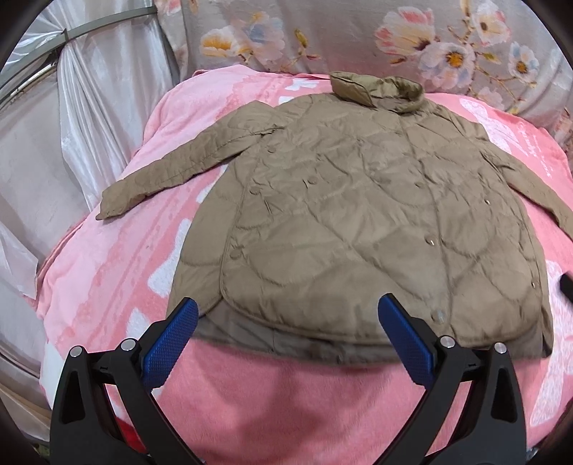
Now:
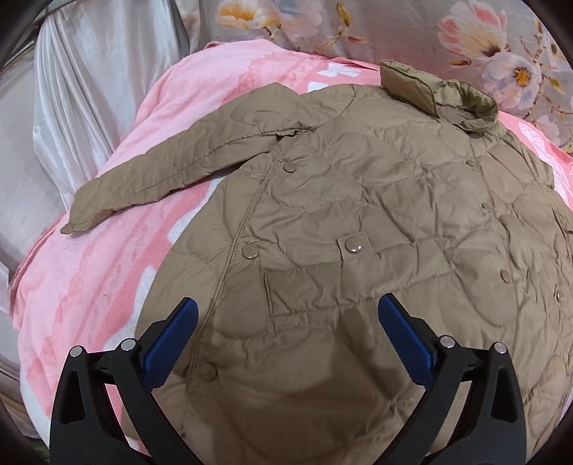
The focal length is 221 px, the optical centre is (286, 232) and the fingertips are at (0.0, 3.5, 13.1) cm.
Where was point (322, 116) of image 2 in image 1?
[289, 119]
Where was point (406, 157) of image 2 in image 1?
[346, 135]
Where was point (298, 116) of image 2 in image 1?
[273, 121]
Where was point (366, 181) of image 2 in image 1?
[318, 150]
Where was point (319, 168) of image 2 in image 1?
[289, 147]
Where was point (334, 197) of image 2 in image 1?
[300, 161]
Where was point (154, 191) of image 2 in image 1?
[179, 177]
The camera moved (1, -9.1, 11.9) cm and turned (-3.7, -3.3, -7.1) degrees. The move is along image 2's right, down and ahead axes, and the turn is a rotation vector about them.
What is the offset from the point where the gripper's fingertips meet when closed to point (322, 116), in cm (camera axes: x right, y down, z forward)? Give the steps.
Same point in image 1: (289, 119)
Lens distortion: too large to triangulate
Estimated depth ≈ 25.8 cm
Right of the camera ≈ 4.7 cm
Down from the camera ≈ -15.2 cm
From the fingertips = (right, down, depth) - fingertips = (4.7, -15.2, 25.8) - (0.0, 3.5, 13.1) = (4.7, -18.7, 12.7) cm
If I closed now, would that point be between the fingertips? no
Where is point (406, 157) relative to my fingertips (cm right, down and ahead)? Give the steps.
Same point in image 1: (346, 135)
Lens distortion: too large to triangulate
Estimated depth ≈ 20.8 cm
Right of the camera ≈ 13.2 cm
Down from the camera ≈ -8.2 cm
From the fingertips = (right, down, depth) - fingertips = (13.2, -8.2, 20.8) - (0.0, 3.5, 13.1) = (13.2, -11.7, 7.7) cm
If I closed now, would that point be between the fingertips? no
